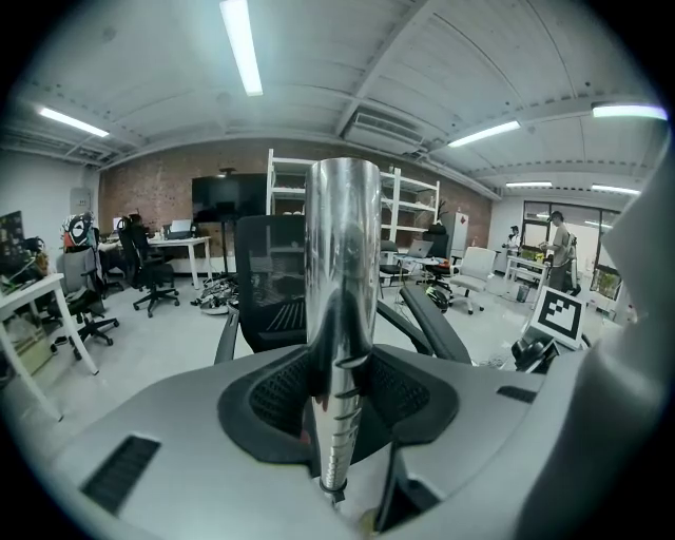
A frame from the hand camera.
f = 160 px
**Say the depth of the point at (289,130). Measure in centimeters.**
238.8 cm

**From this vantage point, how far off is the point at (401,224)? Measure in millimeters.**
3476 mm

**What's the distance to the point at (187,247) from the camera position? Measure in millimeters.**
2393 mm

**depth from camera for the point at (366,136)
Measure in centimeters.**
242.9 cm

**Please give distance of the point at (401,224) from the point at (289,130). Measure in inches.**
119.9 in

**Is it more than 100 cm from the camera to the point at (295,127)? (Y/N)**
Y

